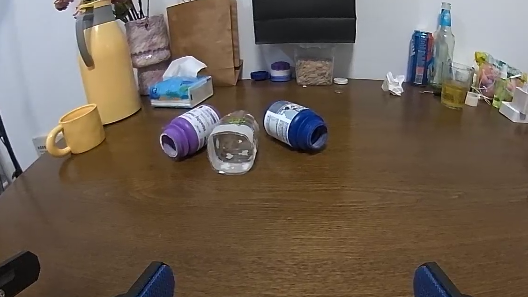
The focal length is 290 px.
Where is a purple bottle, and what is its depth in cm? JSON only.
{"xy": [187, 132], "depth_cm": 40.6}
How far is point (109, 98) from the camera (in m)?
0.557
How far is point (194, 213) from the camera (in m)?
0.325
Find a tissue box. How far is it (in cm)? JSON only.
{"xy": [200, 90], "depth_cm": 63.6}
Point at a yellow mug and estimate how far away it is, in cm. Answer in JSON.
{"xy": [81, 128], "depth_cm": 44.9}
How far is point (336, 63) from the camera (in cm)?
78.7
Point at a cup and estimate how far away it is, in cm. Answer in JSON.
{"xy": [456, 75], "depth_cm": 65.4}
